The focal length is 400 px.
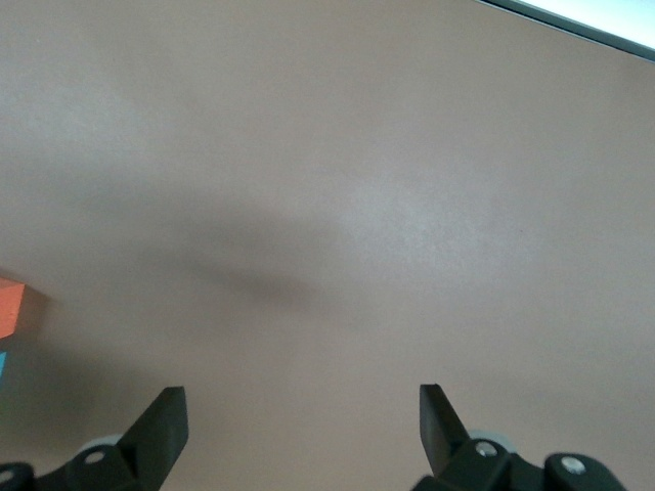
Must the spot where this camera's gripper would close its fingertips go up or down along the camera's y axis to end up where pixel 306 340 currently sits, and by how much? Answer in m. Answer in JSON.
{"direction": "down", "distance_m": 0.044}

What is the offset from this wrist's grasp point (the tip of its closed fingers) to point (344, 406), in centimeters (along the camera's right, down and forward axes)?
(2.7, 12.1, 28.3)

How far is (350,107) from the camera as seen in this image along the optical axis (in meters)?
0.427

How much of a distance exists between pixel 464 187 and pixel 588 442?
327 mm

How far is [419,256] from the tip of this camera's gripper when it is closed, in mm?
298

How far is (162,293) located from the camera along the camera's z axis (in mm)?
439

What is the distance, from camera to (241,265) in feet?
1.434

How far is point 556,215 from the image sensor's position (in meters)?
0.435

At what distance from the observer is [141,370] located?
0.444 meters

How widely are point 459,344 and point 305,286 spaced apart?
184mm

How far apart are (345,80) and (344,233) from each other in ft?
0.543

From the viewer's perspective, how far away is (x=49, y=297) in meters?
0.439

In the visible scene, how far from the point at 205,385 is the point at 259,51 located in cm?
37.2

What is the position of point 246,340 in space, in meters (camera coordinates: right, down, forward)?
(-0.094, 0.104, 0.442)

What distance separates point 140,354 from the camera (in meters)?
0.443

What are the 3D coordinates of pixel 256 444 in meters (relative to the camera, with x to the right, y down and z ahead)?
(-0.084, 0.226, 0.449)

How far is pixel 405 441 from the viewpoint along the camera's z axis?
450 millimetres

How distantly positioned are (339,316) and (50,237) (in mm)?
332

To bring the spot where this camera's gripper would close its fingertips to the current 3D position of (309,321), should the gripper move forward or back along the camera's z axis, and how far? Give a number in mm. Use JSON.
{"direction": "forward", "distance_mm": 277}

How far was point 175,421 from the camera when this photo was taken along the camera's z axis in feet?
0.455

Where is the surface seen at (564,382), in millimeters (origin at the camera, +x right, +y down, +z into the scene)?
(267, 154, 446)

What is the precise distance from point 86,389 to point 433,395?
0.453 m
